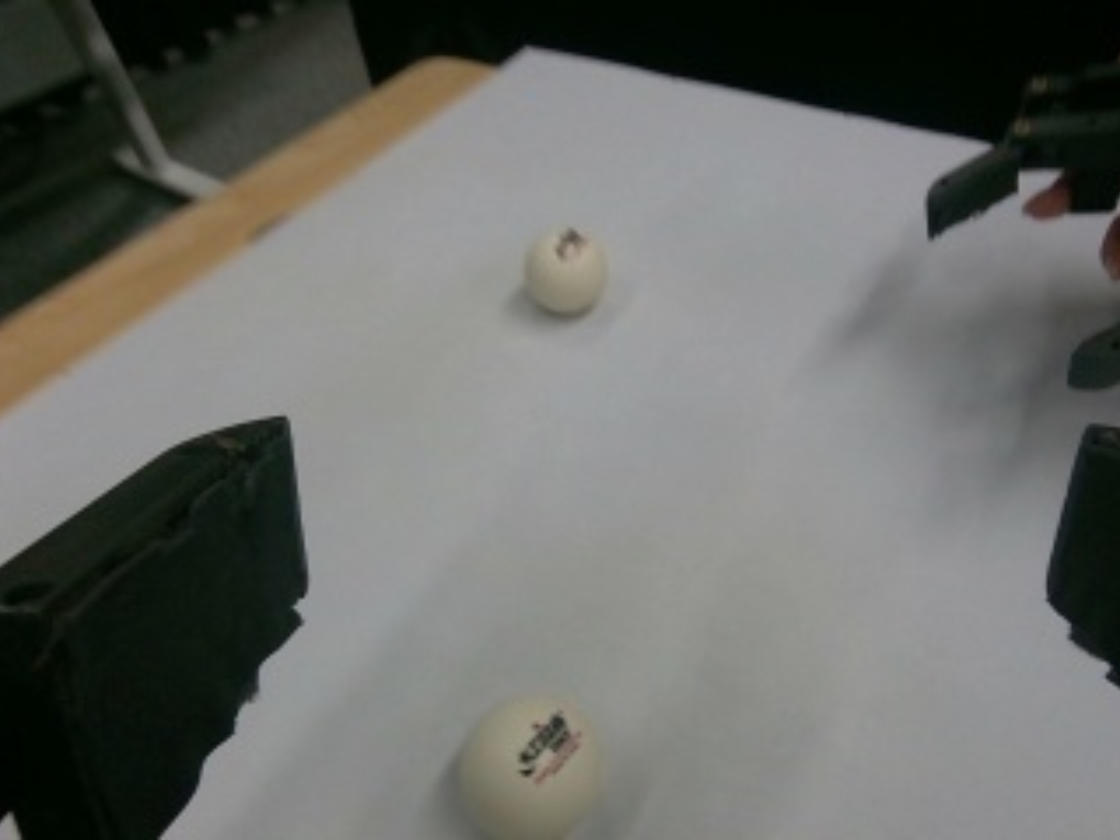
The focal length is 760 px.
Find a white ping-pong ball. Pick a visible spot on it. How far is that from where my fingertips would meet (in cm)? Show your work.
Where the fingertips would meet: pixel (670, 470), depth ≈ 11.4 cm
White ping-pong ball: pixel (565, 257), depth ≈ 34.9 cm
Forward = object depth - fingertip depth = 34.9 - 11.4 = 23.5 cm
Right of the fingertips ≈ -2.8 cm
Down from the fingertips ≈ -8.2 cm
Straight-line distance = sqrt(forward^2 + right^2 + down^2) = sqrt(23.5^2 + (-2.8)^2 + (-8.2)^2) = 25.0 cm
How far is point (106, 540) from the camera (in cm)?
6.2
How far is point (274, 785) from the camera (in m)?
0.234
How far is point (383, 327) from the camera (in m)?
0.376
